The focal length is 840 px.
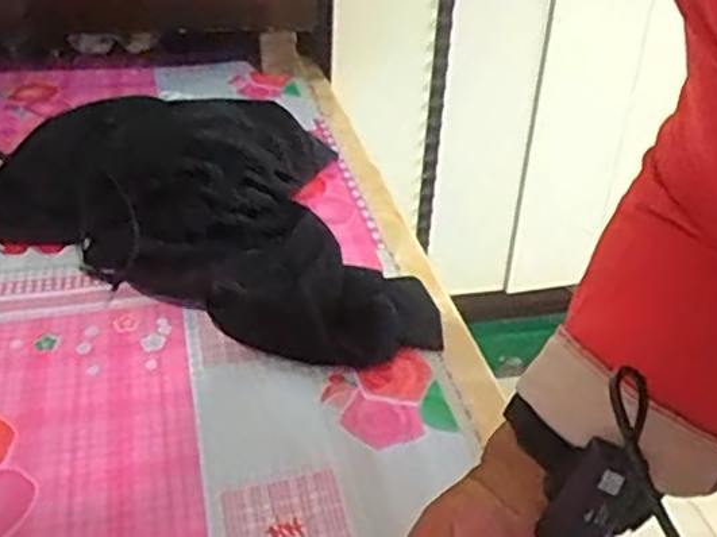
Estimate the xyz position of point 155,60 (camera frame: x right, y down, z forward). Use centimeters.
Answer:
(-30.4, -31.3, 127.4)

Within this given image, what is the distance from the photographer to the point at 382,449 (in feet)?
2.18

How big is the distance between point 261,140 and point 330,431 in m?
0.46

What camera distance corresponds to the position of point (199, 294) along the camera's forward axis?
32.10 inches

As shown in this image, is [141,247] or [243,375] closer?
[243,375]

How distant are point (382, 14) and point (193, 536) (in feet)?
2.94

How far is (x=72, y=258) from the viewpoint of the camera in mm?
880

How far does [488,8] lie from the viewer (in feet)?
4.30

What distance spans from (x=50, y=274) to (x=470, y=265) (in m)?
0.89

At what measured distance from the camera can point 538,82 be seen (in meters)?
1.41

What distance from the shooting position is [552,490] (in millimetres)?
463

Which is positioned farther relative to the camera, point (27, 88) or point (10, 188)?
point (27, 88)

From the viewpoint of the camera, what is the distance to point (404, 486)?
25.23 inches

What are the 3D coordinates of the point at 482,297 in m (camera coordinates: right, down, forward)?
(0.241, 0.056, 1.617)

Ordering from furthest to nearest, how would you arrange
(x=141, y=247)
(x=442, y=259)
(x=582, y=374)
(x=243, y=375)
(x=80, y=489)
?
1. (x=442, y=259)
2. (x=141, y=247)
3. (x=243, y=375)
4. (x=80, y=489)
5. (x=582, y=374)

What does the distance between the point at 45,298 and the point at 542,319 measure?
107.6 cm

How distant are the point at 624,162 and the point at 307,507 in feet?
3.73

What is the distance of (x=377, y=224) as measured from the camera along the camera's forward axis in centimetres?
94.7

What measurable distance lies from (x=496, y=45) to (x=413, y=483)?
0.90m

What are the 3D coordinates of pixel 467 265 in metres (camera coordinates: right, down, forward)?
(0.206, -0.006, 1.572)

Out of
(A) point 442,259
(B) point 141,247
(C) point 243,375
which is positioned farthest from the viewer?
(A) point 442,259

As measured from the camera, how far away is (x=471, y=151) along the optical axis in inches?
57.42

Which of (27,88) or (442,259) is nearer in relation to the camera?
(27,88)
